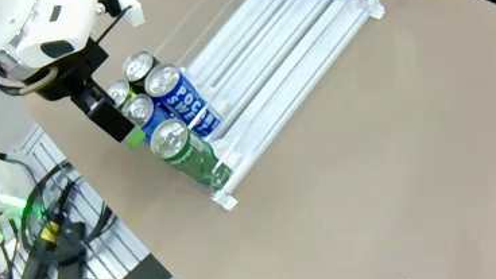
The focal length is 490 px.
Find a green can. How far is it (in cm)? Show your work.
Pixel: (174, 144)
Edge pixels: (179, 169), (204, 141)
Apparent size = sqrt((204 - 179)^2 + (169 - 141)^2) = 38 px
Physical size ≈ 4.7 cm
Depth = focal length * physical size / apparent size = 490 * 4.7 / 38 = 60.6 cm
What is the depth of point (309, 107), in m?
0.703
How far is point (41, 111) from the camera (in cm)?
92.2
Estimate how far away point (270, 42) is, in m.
0.767
